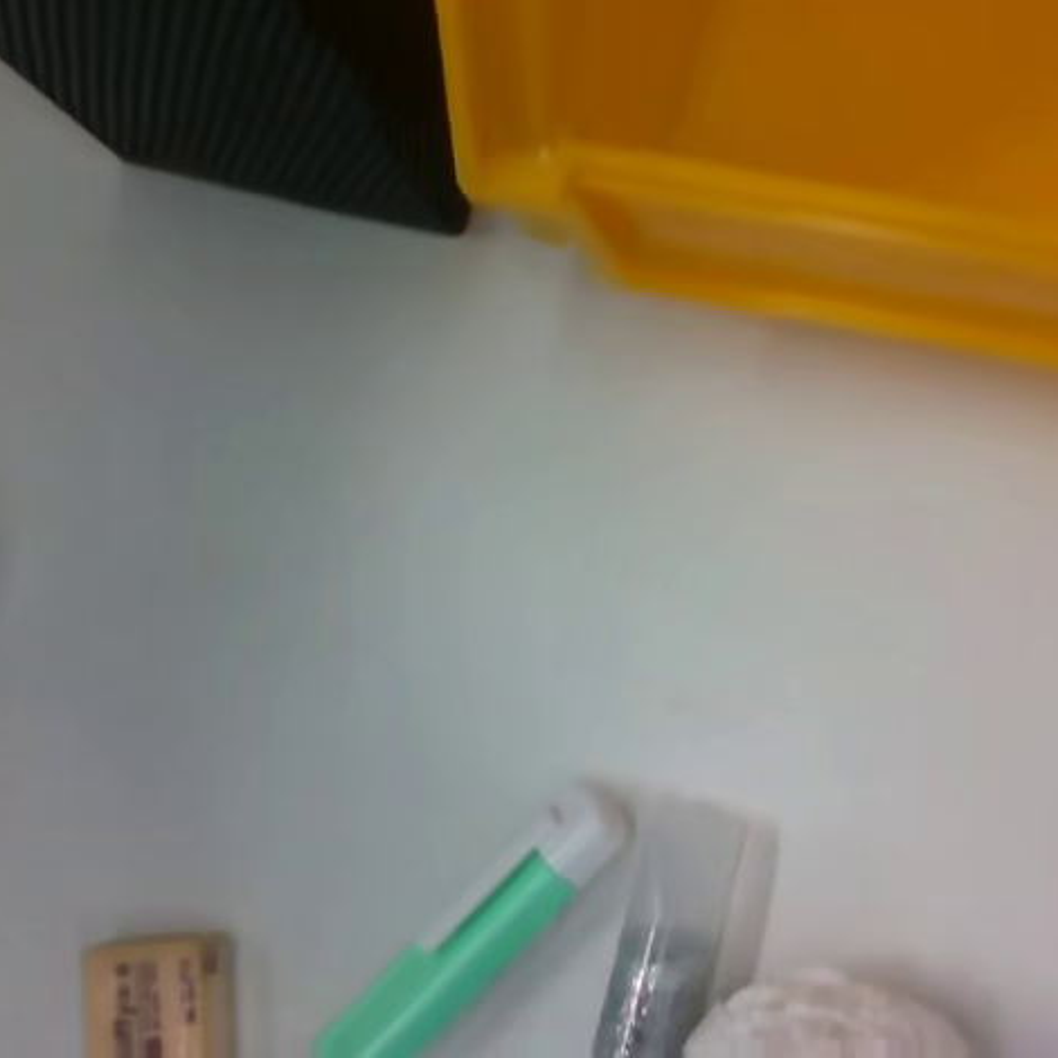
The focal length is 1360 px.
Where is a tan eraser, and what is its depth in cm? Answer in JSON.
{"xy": [163, 1002], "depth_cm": 22.1}
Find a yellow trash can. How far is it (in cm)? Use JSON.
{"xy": [856, 136], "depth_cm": 22.7}
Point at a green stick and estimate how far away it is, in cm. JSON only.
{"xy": [476, 935], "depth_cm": 21.2}
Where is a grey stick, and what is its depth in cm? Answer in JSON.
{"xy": [665, 948], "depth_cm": 21.3}
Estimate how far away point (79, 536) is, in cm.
25.0
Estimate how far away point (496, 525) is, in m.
0.233
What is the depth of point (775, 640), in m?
0.219
